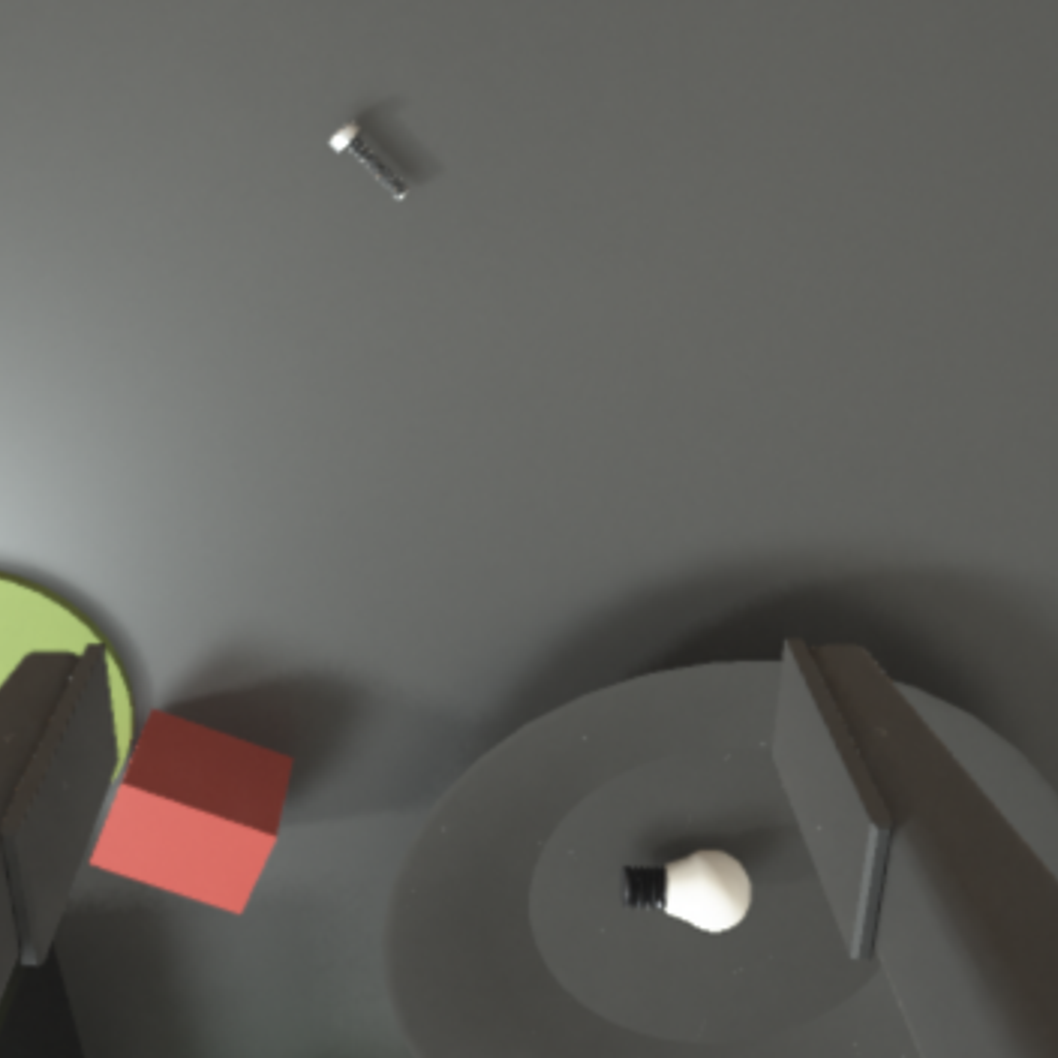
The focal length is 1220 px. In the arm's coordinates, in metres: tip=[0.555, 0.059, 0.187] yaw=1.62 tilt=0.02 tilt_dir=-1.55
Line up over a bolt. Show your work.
Bolt: at (368, 157)
Where the gripper would land: (458, 267)
Offset right in the image ~ -0.021 m
Offset up in the image ~ 0.028 m
Image right, in the arm's axes = (cos(yaw), sin(yaw)) = (cos(1.62), sin(1.62)) = (-0.049, 0.999)
Image up, in the arm's axes = (-sin(yaw), cos(yaw)) = (-0.999, -0.049)
Move = offset right * image right + offset up * image up = -0.021 * (-0.049, 0.999) + 0.028 * (-0.999, -0.049) = (-0.027, -0.022) m
New position = tip + move = (0.555, 0.059) + (-0.027, -0.022) = (0.528, 0.037) m
Distance to move = sqrt((-0.027)**2 + (-0.022)**2) = 0.035 m
Lined up before moving (within 0.02 m)? 0.035 >= 0.02, so no
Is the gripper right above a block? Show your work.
Block: at (196, 813)
Where the gripper would land: (458, 267)
Offset right in the image ~ -0.068 m
Offset up in the image ~ -0.138 m
Image right, in the arm's axes = (cos(yaw), sin(yaw)) = (cos(1.62), sin(1.62)) = (-0.049, 0.999)
Image up, in the arm's axes = (-sin(yaw), cos(yaw)) = (-0.999, -0.049)
Move = offset right * image right + offset up * image up = -0.068 * (-0.049, 0.999) + (-0.138) * (-0.999, -0.049) = (0.141, -0.061) m
New position = tip + move = (0.555, 0.059) + (0.141, -0.061) = (0.696, -0.002) m
Distance to move = sqrt(0.141**2 + (-0.061)**2) = 0.154 m
Lined up (within 0.02 m)? 0.154 >= 0.02, so no
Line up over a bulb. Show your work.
Bulb: at (689, 888)
Where the gripper would land: (458, 267)
Offset right in the image ~ 0.064 m
Offset up in the image ~ -0.172 m
Image right, in the arm's axes = (cos(yaw), sin(yaw)) = (cos(1.62), sin(1.62)) = (-0.049, 0.999)
Image up, in the arm's axes = (-sin(yaw), cos(yaw)) = (-0.999, -0.049)
Move = offset right * image right + offset up * image up = 0.064 * (-0.049, 0.999) + (-0.172) * (-0.999, -0.049) = (0.169, 0.072) m
New position = tip + move = (0.555, 0.059) + (0.169, 0.072) = (0.724, 0.131) m
Distance to move = sqrt(0.169**2 + 0.072**2) = 0.184 m
Lined up before moving (within 0.02 m)? 0.184 >= 0.02, so no
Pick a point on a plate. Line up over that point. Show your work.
Plate: at (659, 993)
Where the gripper would land: (458, 267)
Offset right in the image ~ 0.061 m
Offset up in the image ~ -0.228 m
Image right, in the arm's axes = (cos(yaw), sin(yaw)) = (cos(1.62), sin(1.62)) = (-0.049, 0.999)
Image up, in the arm's axes = (-sin(yaw), cos(yaw)) = (-0.999, -0.049)
Move = offset right * image right + offset up * image up = 0.061 * (-0.049, 0.999) + (-0.228) * (-0.999, -0.049) = (0.225, 0.072) m
New position = tip + move = (0.555, 0.059) + (0.225, 0.072) = (0.780, 0.131) m
Distance to move = sqrt(0.225**2 + 0.072**2) = 0.236 m
Lined up before moving (within 0.02 m)? 0.236 >= 0.02, so no
